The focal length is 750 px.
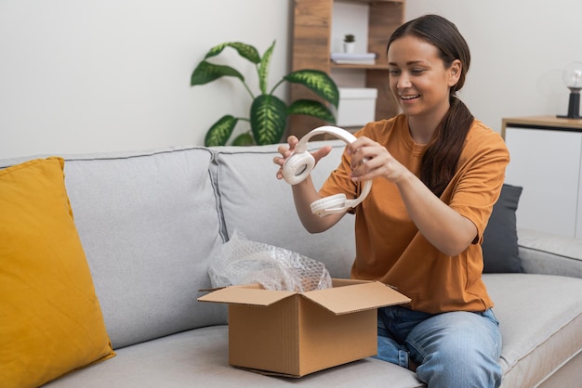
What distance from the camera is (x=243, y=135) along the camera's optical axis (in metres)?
3.85

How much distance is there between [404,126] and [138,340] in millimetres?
811

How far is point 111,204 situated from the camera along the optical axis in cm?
172

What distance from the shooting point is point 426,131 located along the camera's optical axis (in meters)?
1.80

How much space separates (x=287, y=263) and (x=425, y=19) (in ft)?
2.11

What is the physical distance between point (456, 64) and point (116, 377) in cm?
103

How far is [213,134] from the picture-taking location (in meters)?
3.71

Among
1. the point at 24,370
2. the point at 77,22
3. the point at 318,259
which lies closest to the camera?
the point at 24,370

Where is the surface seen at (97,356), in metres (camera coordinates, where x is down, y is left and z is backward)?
(0.33, 0.40, -1.54)

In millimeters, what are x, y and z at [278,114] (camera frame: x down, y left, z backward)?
(-391, 62, -3717)

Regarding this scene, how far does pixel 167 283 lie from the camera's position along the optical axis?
1791 mm

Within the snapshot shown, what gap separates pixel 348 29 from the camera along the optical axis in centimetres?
450

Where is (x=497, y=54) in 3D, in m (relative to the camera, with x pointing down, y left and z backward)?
(-0.79, -1.16, -4.25)

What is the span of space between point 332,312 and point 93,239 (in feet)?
1.97

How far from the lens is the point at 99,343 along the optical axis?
5.05 feet

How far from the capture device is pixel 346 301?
1453 millimetres

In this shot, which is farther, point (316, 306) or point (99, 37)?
point (99, 37)

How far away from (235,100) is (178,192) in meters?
2.17

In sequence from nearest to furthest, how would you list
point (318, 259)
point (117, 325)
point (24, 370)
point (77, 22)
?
1. point (24, 370)
2. point (117, 325)
3. point (318, 259)
4. point (77, 22)

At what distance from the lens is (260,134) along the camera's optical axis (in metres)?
3.70

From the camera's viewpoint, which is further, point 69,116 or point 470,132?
point 69,116

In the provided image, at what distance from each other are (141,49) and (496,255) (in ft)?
6.44
